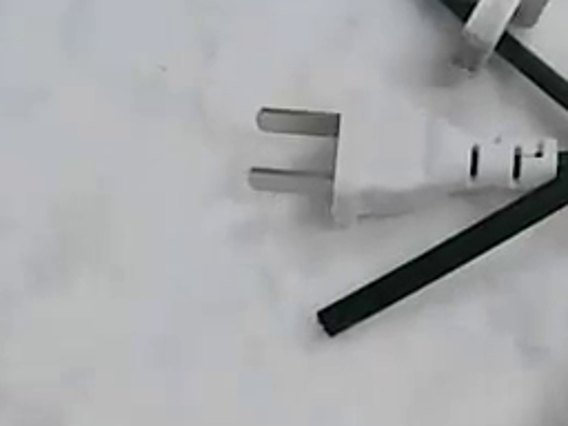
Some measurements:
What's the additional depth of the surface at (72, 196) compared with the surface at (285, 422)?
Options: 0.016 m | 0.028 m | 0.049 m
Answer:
0.028 m
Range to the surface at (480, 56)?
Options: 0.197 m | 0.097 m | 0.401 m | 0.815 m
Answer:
0.197 m
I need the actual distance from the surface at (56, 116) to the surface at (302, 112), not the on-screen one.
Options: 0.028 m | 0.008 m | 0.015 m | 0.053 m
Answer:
0.053 m
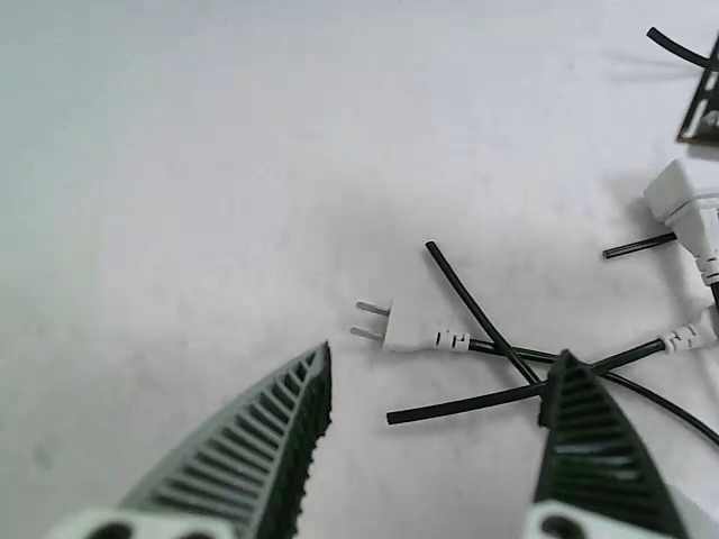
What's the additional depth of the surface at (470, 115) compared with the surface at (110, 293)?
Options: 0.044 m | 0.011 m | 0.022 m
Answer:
0.044 m
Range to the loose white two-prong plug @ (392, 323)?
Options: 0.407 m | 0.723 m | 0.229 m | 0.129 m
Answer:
0.229 m
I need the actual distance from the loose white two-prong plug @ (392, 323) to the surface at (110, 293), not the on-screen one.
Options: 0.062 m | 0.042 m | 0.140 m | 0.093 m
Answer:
0.140 m
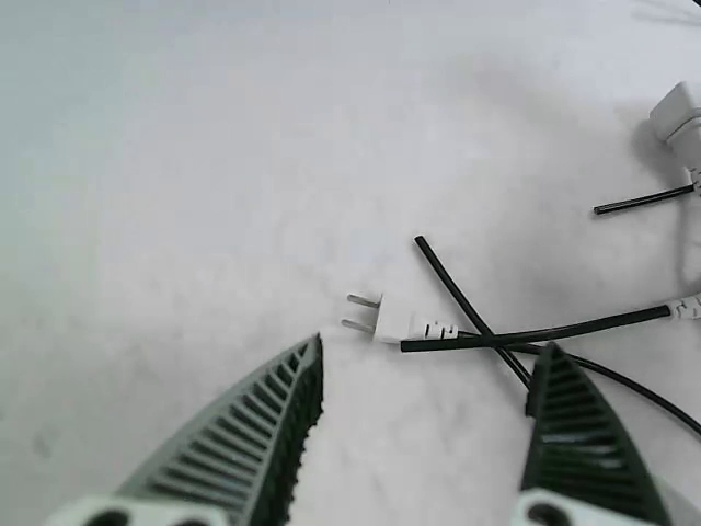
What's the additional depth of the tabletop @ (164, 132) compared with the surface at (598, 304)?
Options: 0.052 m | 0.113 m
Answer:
0.052 m
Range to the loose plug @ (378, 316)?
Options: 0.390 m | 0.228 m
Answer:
0.228 m
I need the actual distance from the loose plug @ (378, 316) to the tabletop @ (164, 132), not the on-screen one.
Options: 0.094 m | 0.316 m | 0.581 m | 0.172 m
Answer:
0.172 m
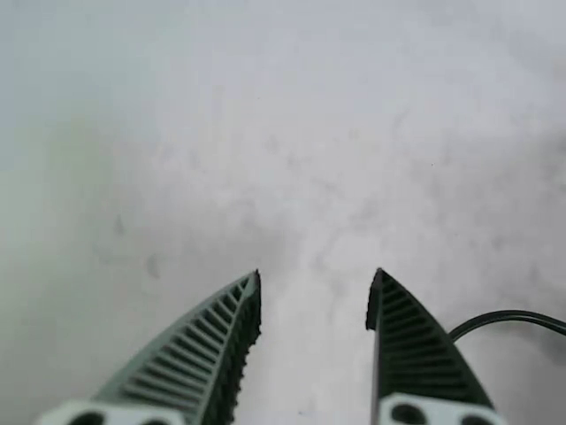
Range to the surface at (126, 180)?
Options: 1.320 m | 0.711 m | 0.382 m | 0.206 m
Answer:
0.206 m
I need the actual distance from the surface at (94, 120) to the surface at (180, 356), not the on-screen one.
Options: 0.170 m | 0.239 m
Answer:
0.170 m
